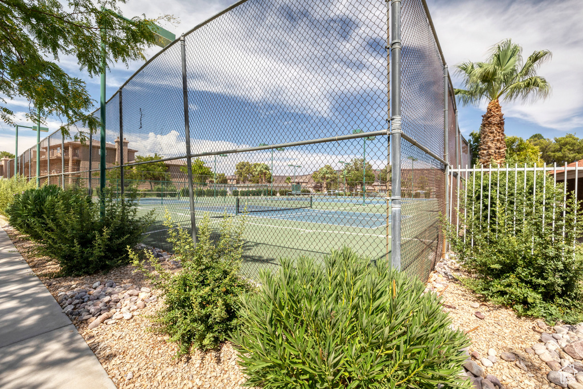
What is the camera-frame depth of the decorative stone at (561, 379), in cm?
210.2
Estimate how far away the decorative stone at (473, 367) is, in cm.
222.9
